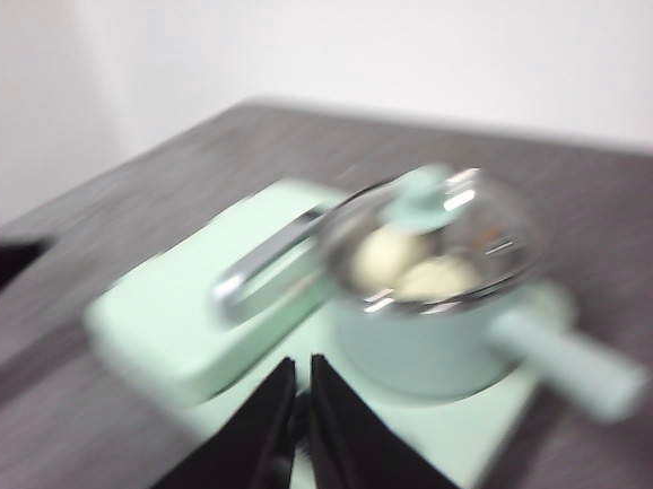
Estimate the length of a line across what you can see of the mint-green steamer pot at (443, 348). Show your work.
Real span ≈ 17.2 cm
Edges: (407, 393), (494, 182)
Span in the image = sqrt((494 - 407)^2 + (393 - 182)^2) = 228 px
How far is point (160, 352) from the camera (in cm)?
39.7
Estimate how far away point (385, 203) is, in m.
0.416
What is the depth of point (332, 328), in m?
0.377
